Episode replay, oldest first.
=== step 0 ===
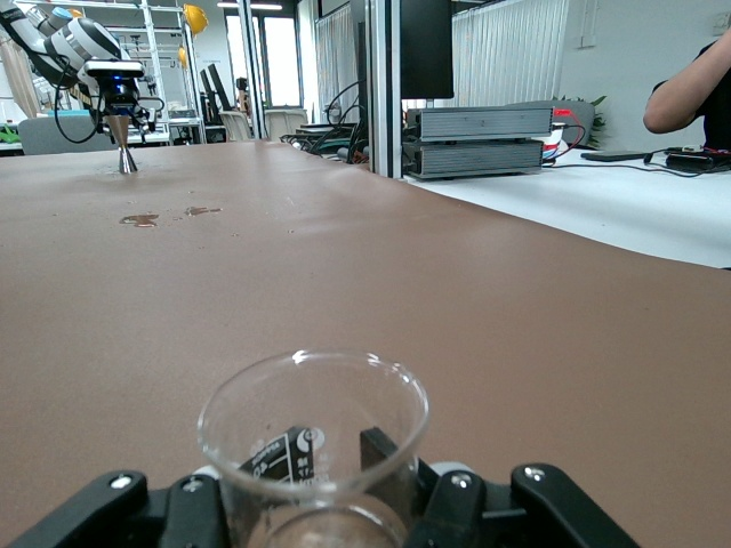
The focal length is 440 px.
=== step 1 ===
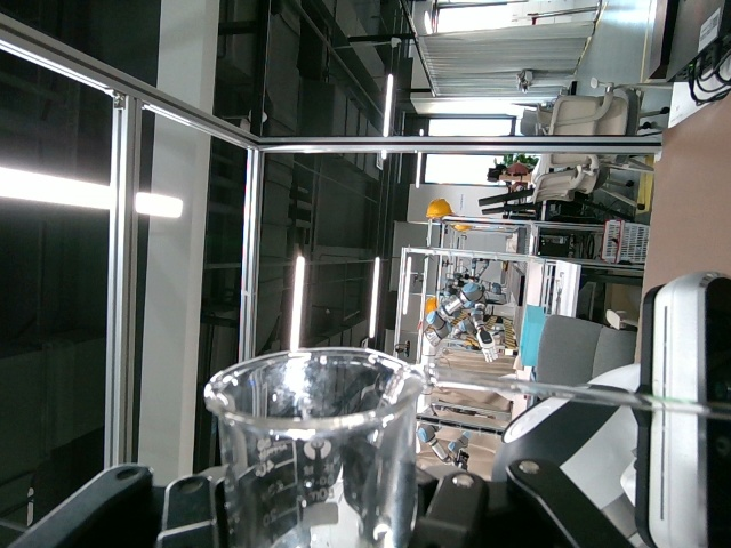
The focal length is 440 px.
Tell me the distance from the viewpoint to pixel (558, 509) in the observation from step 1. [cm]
Looks like 8.5 centimeters.

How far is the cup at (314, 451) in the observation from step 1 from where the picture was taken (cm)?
I'd estimate 9.2 centimeters.

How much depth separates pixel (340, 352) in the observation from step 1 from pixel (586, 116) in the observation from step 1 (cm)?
Roughly 245.6 centimeters farther from the camera.

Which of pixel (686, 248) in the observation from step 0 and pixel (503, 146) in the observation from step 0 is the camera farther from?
pixel (503, 146) in the observation from step 0

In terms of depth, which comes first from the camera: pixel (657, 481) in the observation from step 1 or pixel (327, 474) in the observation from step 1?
Pixel (327, 474) in the observation from step 1, I think.

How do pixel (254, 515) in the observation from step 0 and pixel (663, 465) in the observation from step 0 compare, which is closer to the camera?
Pixel (254, 515) in the observation from step 0, I think.

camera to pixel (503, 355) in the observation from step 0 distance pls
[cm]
It's 22.6 centimeters away.

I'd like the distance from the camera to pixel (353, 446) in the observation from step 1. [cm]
Looks like 9.3 centimeters.

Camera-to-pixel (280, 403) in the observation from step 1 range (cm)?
Looks like 12.6 centimeters.

